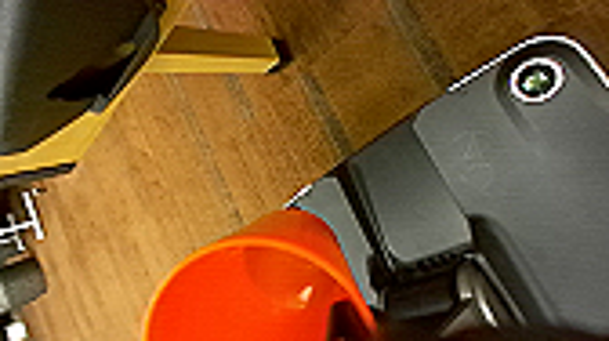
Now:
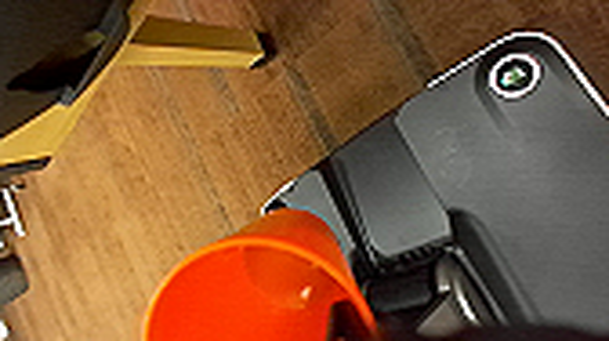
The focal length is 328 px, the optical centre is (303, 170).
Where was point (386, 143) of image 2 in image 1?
[403, 148]
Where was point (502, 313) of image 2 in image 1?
[525, 321]
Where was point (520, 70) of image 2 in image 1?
[541, 74]
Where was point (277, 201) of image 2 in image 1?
[294, 205]
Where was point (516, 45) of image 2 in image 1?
[538, 49]
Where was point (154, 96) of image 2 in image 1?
[170, 102]
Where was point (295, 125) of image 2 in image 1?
[309, 129]
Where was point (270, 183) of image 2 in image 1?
[284, 187]
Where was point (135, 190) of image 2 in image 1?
[151, 194]
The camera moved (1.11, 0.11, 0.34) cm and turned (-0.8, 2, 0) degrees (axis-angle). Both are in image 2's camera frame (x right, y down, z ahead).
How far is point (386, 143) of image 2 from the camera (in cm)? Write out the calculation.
In image 1: (403, 148)
Lens distortion: small
Without the rotation = (403, 148) rotated by (0.8, -2, 0) degrees = (391, 144)
Shift in x = 391 - 386 = 5 px, too small to triangulate
Depth ~ 61.5 cm
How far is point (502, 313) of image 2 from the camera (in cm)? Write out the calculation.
In image 1: (525, 321)
Lens distortion: small
Without the rotation = (525, 321) rotated by (0.8, -2, 0) degrees = (507, 312)
Shift in x = 507 - 502 = 5 px, too small to triangulate
Depth ~ 44.9 cm
